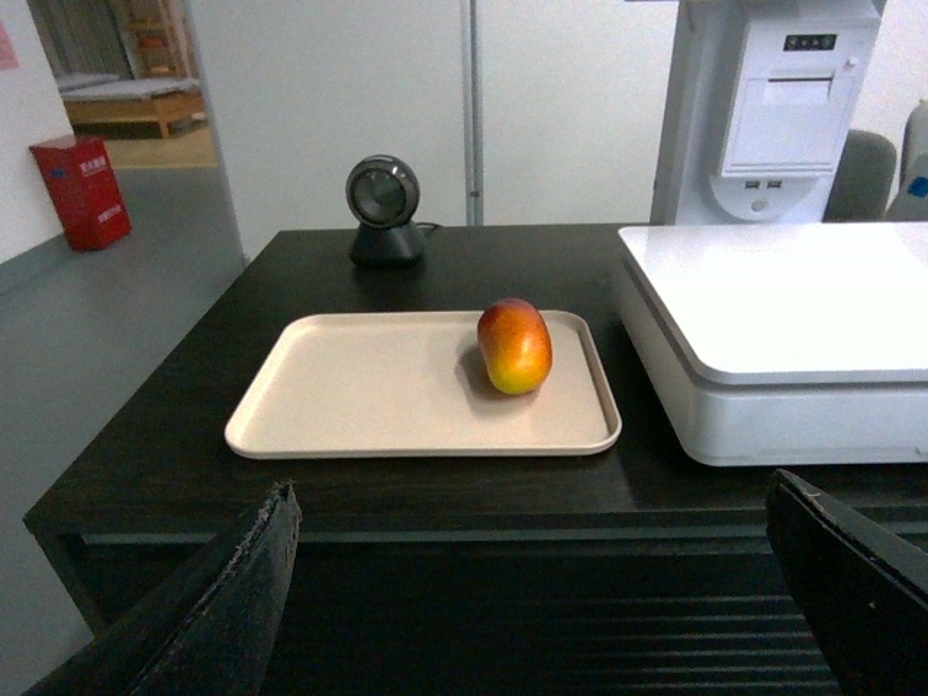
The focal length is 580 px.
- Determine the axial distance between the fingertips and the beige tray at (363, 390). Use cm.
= 34.5
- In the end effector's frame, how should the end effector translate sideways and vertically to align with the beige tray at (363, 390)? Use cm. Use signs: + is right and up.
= -10.6, -20.7
